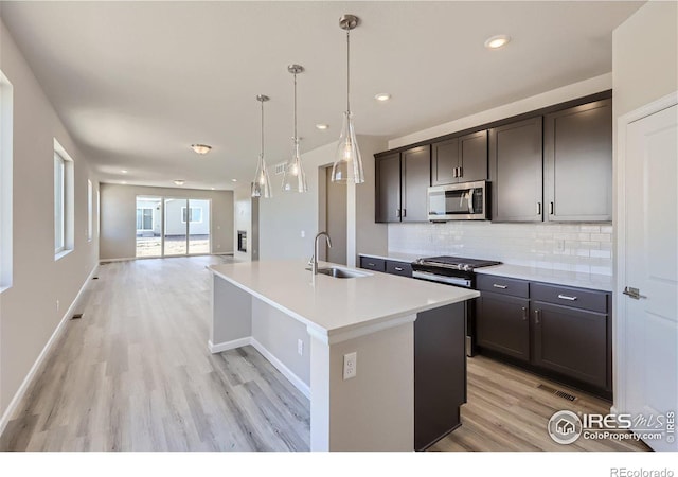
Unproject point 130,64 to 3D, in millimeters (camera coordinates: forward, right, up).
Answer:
(2619, -1668, 1397)

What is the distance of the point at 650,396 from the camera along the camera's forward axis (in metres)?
1.87

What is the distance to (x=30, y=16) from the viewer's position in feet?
6.68

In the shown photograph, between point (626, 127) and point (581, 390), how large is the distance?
1.97m

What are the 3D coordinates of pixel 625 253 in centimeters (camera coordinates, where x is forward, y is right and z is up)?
(204, 179, -10)

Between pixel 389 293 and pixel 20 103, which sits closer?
pixel 389 293

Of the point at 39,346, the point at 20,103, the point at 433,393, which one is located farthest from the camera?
the point at 39,346

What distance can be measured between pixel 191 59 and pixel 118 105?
62.7 inches

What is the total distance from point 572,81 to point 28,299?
5.03 metres

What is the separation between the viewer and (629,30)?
2.04 m

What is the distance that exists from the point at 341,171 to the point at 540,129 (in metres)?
2.01

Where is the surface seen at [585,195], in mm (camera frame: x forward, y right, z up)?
(2689, 2027, 353)

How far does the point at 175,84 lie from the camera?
2998mm

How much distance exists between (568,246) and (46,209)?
16.6 ft

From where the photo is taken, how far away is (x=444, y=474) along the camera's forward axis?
3.77 ft

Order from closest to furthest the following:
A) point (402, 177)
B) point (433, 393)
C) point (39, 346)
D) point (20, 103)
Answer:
point (433, 393) < point (20, 103) < point (39, 346) < point (402, 177)

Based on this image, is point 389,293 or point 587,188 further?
point 587,188

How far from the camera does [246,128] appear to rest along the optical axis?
4.41 m

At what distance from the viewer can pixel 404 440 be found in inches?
69.2

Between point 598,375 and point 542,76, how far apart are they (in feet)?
8.05

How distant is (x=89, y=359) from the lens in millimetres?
3133

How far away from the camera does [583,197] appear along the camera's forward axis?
270 cm

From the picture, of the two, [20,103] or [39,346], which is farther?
[39,346]
